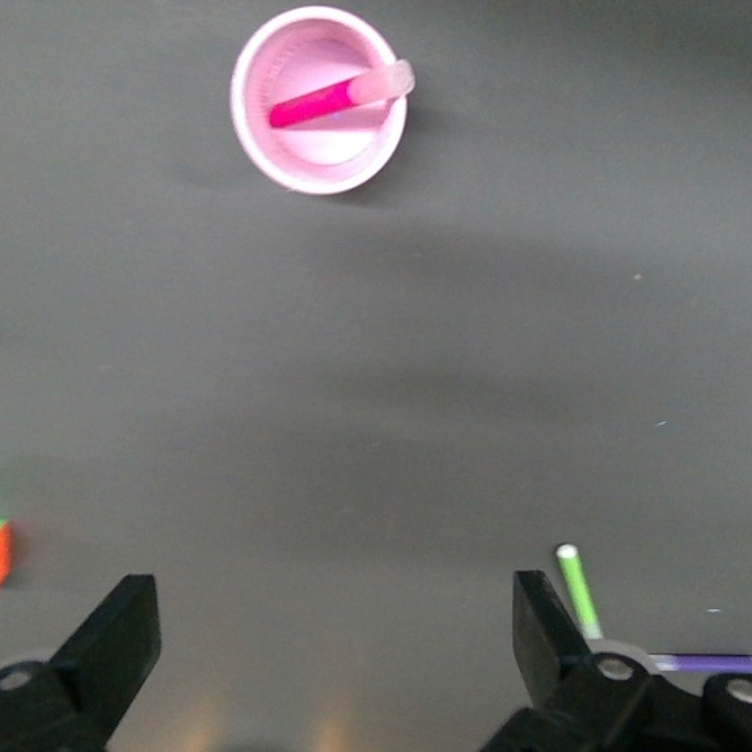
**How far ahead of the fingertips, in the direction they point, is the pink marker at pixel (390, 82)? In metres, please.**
0.155 m

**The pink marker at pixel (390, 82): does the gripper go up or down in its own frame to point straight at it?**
up

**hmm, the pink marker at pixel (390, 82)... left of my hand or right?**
right

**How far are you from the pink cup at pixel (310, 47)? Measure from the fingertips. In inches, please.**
13.8 in

